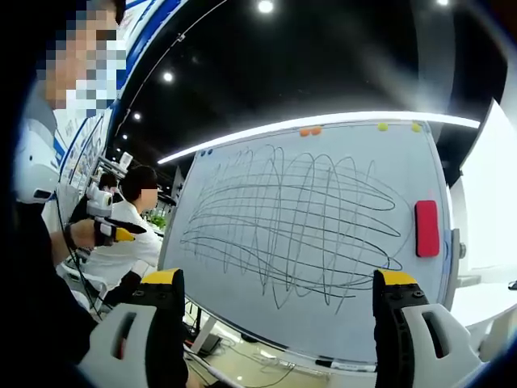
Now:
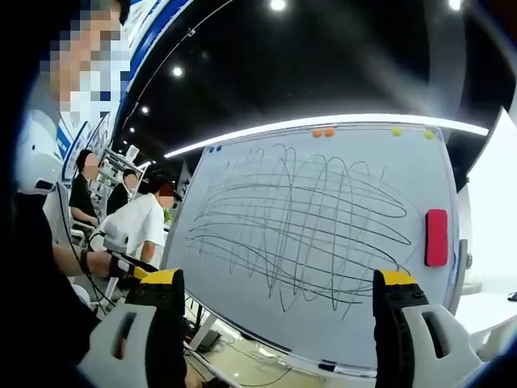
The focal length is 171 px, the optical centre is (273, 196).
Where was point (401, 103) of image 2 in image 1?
[393, 99]
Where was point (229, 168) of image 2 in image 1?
[220, 170]
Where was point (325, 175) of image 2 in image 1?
[313, 173]
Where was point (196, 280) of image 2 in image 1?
[194, 281]
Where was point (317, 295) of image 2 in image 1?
[309, 290]
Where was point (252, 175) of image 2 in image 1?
[242, 176]
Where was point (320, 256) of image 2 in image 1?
[310, 252]
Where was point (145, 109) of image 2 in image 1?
[137, 116]
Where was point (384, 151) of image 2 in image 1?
[371, 146]
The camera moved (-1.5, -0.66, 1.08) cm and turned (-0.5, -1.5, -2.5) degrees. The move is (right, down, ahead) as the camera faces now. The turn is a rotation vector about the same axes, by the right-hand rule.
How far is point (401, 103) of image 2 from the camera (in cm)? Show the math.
Same point in image 1: (393, 99)
Lens distortion: too large to triangulate
Estimated depth ~ 146.0 cm
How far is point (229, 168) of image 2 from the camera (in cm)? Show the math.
Same point in image 1: (220, 170)
Lens distortion: small
Corrected for the turn = (220, 170) rotated by (0.5, 1.5, 2.5) degrees = (226, 166)
Disparity in x = 226 - 229 = -3 px, too small to triangulate
Estimated depth ~ 58.2 cm
